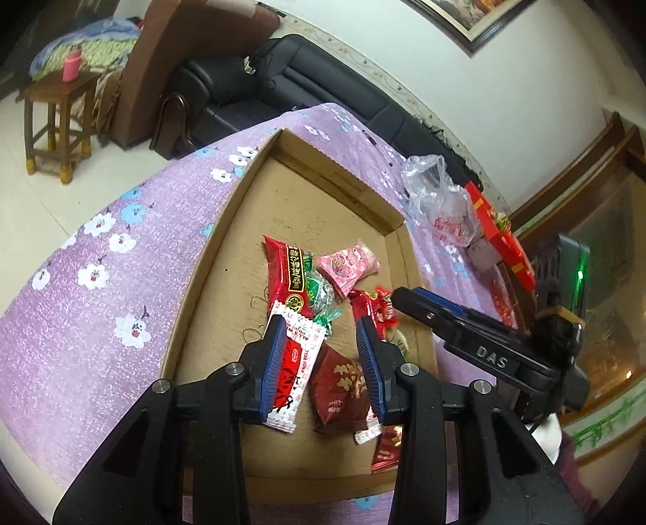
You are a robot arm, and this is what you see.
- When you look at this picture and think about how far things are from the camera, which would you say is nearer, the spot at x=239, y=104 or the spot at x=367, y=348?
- The spot at x=367, y=348
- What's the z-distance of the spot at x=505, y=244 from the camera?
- 44.1 cm
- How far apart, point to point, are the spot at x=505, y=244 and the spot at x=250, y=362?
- 57.3 cm
